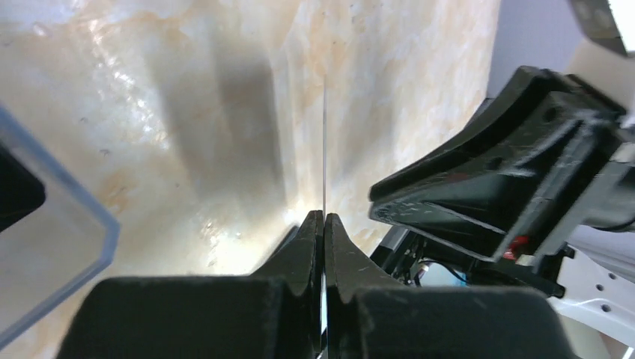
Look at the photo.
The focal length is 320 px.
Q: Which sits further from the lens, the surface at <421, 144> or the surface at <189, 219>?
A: The surface at <421, 144>
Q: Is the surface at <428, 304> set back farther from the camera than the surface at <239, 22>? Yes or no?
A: No
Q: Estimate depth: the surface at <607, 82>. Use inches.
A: 6.0 inches
